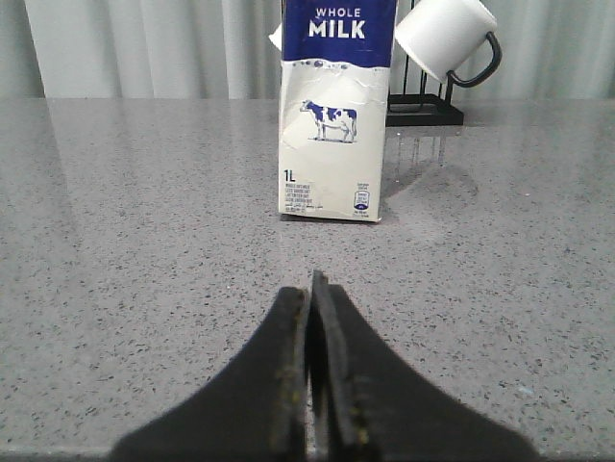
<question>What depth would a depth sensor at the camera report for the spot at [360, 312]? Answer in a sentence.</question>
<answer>That's 10.0 in.</answer>
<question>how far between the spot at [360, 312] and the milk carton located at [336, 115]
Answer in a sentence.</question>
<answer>It comes to 5.3 in.</answer>
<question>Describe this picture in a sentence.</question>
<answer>A blue and white carton of whole milk stands on a speckled grey countertop, with white mugs on a black rack behind it and dark gripper fingers at the bottom edge.</answer>
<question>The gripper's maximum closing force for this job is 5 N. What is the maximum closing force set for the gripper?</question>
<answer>The maximum closing force is 5 N.</answer>
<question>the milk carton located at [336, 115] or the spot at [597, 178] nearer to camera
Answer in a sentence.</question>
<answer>Pretty sure it's the milk carton located at [336, 115].</answer>
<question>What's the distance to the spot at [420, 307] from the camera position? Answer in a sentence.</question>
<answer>It's 10.1 in away.</answer>
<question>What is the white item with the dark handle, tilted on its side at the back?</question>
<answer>A mug</answer>
